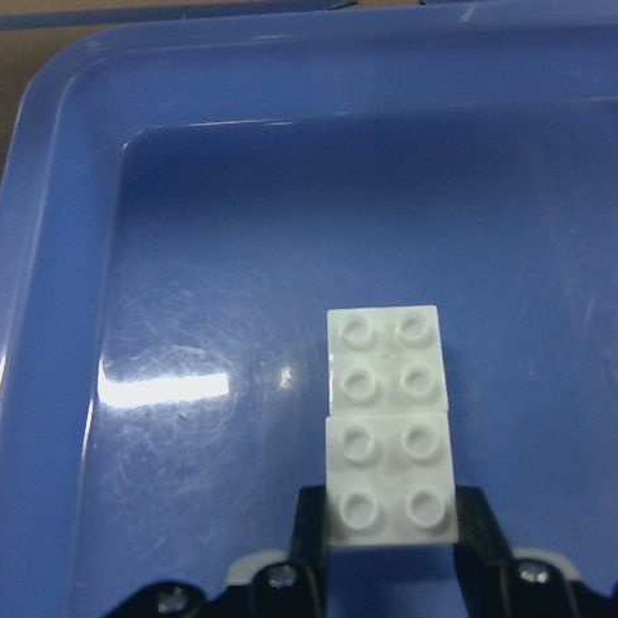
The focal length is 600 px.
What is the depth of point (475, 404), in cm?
18.0
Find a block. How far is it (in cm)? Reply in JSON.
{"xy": [385, 350], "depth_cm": 16.6}
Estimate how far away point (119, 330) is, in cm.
19.4
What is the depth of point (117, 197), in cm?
21.8
